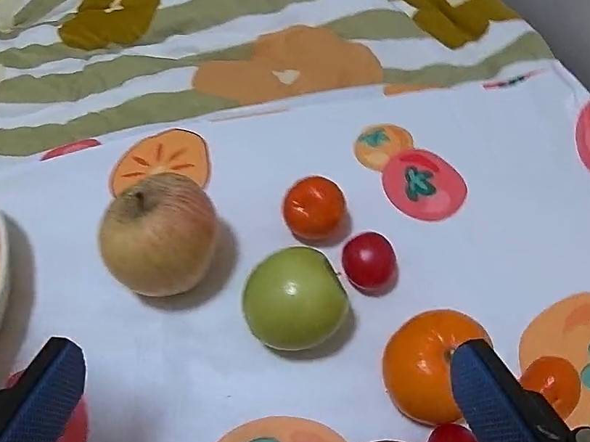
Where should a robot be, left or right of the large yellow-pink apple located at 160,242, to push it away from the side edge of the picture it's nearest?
Left
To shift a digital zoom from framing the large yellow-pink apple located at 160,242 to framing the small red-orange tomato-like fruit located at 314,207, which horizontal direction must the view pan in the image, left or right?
Right
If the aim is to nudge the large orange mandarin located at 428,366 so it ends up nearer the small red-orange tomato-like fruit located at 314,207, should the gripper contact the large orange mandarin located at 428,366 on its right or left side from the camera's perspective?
Right
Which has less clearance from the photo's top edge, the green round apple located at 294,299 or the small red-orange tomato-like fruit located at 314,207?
The small red-orange tomato-like fruit
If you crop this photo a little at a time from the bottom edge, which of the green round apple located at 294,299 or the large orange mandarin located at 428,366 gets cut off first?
The large orange mandarin
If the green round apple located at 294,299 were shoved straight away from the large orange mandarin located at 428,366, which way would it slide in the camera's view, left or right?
Left
